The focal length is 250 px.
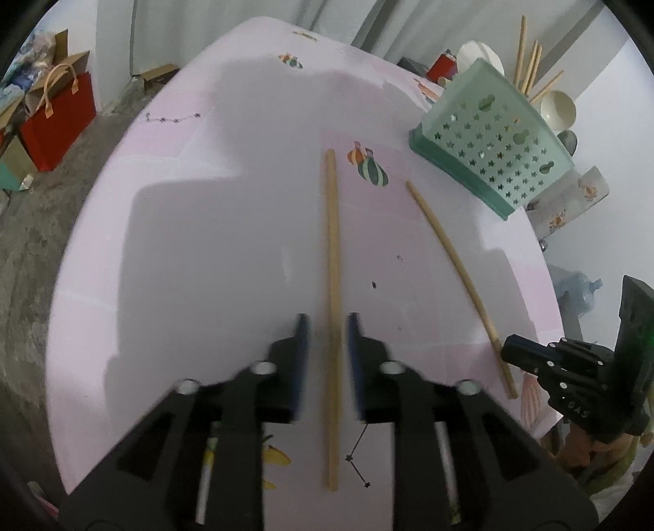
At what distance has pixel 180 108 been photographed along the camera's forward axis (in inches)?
7.07

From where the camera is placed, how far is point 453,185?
0.290 metres

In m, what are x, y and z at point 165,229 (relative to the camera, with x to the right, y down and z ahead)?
(-0.103, -0.019, 0.134)

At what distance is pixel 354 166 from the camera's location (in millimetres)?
226

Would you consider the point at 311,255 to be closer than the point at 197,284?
No

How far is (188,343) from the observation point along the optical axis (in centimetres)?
11.4

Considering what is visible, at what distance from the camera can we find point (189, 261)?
13.3 centimetres

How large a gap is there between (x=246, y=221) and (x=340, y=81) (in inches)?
11.93

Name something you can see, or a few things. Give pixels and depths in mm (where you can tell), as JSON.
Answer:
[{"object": "green star-punched basket", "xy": [490, 135], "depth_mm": 218}, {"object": "red bag", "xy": [57, 119]}, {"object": "pink table", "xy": [204, 245], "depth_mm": 141}]

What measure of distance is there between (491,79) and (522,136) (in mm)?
78

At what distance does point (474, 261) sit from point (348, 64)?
42.0cm

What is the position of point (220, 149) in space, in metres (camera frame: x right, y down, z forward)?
(-0.088, -0.090, 0.176)

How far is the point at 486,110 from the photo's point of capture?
0.643 feet

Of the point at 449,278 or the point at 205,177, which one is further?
the point at 449,278

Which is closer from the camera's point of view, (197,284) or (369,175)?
(197,284)

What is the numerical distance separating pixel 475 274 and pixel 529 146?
17.5cm

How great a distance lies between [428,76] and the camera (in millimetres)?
862

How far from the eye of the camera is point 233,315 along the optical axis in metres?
0.131
